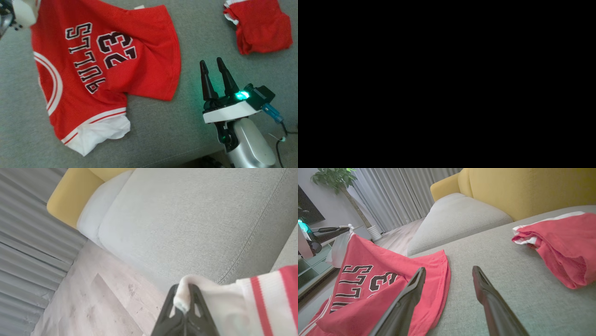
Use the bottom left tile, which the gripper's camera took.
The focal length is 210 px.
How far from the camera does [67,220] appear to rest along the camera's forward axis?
2422 mm

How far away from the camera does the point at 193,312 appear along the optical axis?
0.272 ft

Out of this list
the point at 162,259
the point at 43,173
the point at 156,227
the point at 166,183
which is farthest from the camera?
the point at 43,173

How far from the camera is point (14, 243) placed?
2.979 metres

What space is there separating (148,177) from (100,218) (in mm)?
564

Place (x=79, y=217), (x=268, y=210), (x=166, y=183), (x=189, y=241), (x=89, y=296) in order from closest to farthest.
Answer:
1. (x=268, y=210)
2. (x=189, y=241)
3. (x=166, y=183)
4. (x=89, y=296)
5. (x=79, y=217)

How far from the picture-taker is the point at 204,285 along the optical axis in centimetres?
9.9

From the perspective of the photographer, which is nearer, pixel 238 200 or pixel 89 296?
pixel 238 200

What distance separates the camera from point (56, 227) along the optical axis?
10.321 feet

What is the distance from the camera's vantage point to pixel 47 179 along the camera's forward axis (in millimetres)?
3043

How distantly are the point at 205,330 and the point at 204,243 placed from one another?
35.2 centimetres

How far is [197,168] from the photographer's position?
22.88 inches

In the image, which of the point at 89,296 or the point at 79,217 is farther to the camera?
the point at 79,217

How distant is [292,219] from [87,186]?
90.85 inches

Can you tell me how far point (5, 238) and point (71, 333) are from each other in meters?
1.820

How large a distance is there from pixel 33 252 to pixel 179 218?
3022 mm

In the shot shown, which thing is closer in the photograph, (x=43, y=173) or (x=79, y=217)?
(x=79, y=217)

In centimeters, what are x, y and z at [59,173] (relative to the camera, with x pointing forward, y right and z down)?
(308.0, -117.0, -103.8)

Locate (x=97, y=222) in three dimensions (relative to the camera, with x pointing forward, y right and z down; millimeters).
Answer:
(1395, -310, -180)

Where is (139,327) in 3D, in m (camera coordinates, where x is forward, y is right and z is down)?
(1.065, -0.049, 0.389)

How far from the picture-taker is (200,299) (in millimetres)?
88

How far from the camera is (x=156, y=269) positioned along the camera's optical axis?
54.8cm

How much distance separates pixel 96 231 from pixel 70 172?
126.3 cm
